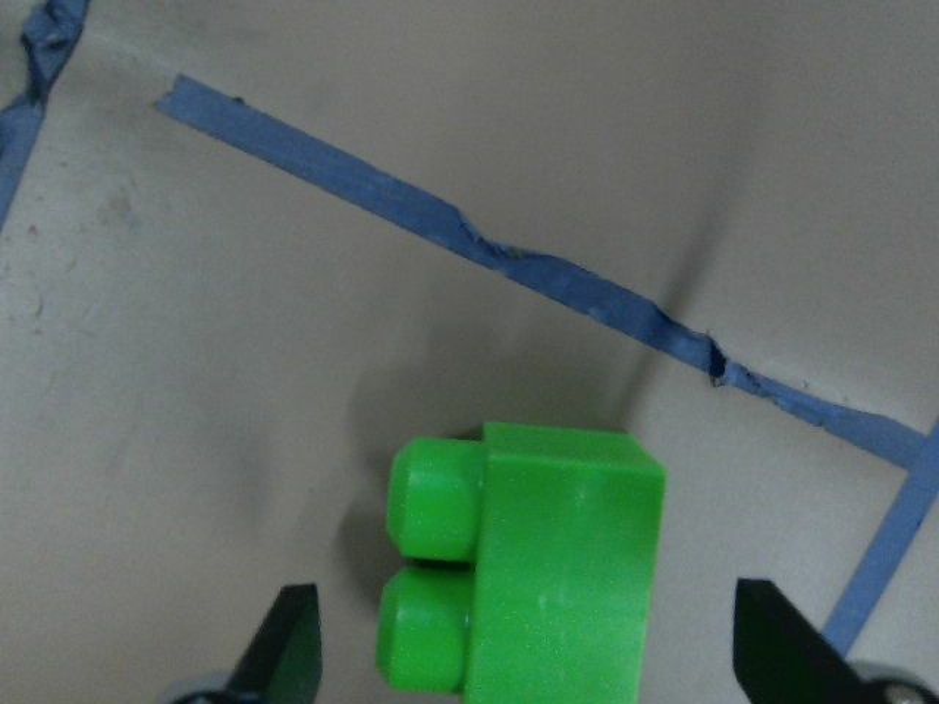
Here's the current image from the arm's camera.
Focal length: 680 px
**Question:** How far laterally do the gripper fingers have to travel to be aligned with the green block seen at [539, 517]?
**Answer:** 0.2 cm to the right.

